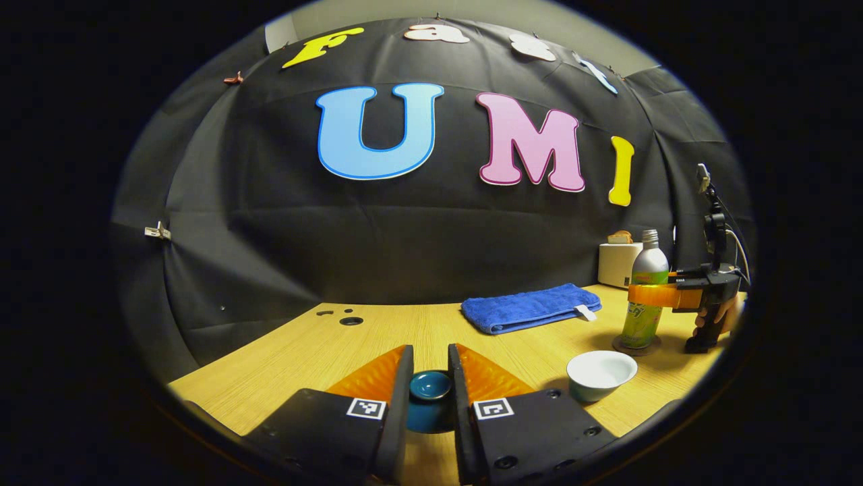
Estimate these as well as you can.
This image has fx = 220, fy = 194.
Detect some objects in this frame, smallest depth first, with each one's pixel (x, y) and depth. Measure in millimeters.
blue towel: [509, 313], 402 mm
blue letter U: [342, 150], 427 mm
pink letter M: [510, 125], 455 mm

